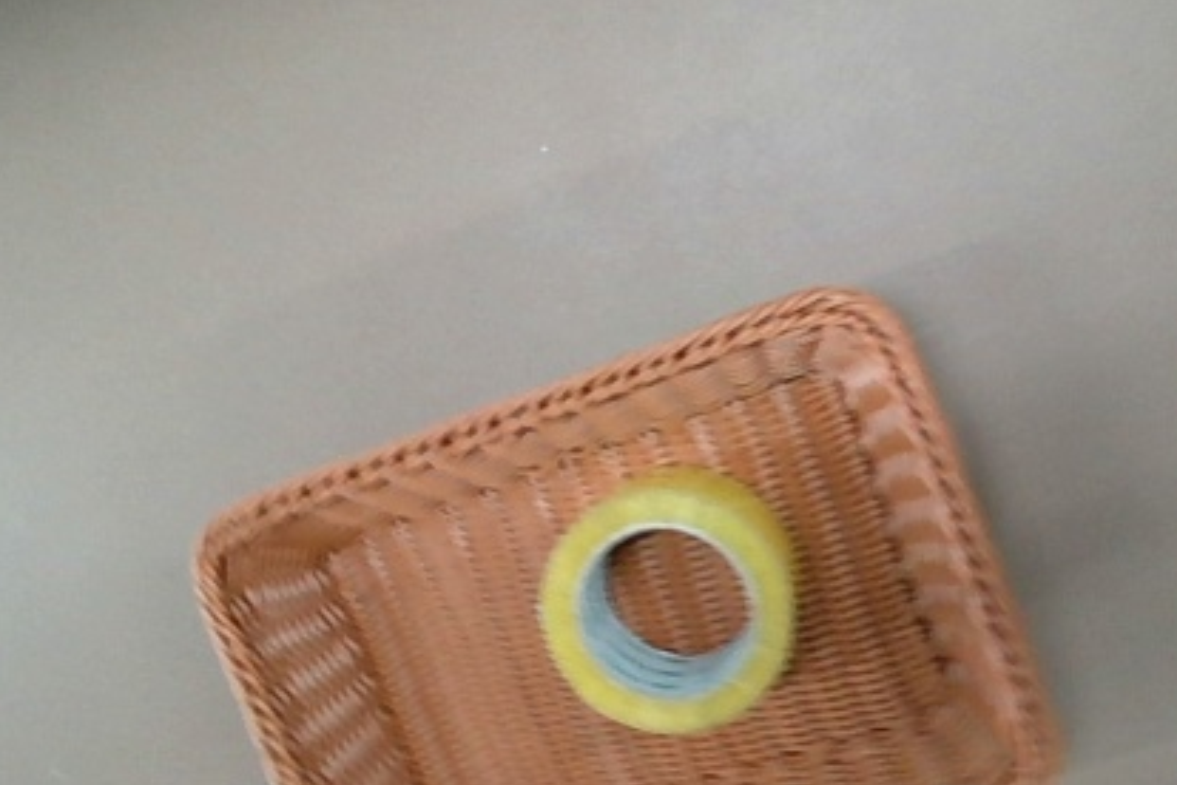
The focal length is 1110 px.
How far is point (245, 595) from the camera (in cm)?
51.6
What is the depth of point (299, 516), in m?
0.502
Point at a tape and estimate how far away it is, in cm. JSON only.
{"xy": [652, 686], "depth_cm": 49.9}
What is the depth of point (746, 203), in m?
0.510
